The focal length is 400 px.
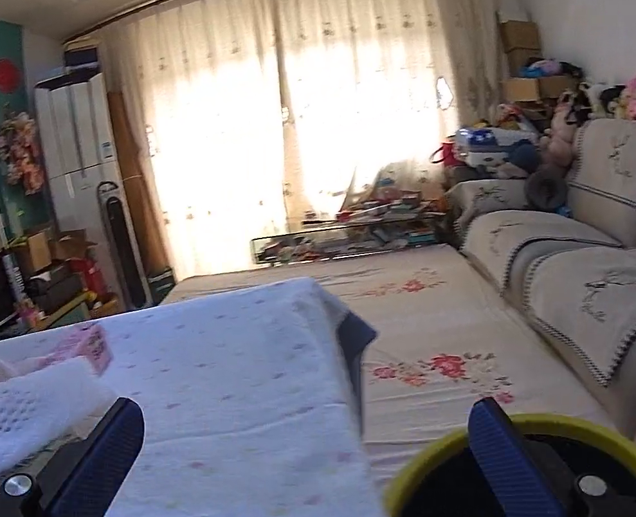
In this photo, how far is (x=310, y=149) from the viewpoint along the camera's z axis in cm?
277.1

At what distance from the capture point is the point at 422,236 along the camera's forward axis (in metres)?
2.473

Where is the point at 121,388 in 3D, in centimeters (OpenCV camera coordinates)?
(-19.7, 12.7, 34.7)

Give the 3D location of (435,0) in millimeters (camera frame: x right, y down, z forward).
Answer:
(865, -1908, 2364)

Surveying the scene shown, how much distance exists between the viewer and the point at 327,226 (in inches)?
106.06

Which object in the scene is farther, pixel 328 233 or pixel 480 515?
pixel 328 233

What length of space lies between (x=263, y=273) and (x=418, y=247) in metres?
1.008

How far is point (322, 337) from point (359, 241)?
220.5 centimetres

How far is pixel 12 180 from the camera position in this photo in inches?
75.75

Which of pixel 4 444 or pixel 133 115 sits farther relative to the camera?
pixel 133 115

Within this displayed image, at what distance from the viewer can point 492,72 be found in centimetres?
247.9

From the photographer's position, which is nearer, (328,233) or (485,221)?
(485,221)

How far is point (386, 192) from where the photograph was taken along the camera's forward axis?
276.3 cm

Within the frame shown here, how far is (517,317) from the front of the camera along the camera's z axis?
1398 millimetres

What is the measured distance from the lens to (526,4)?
2.229m

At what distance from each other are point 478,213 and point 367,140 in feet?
3.588

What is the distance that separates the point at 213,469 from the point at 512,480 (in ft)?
0.722
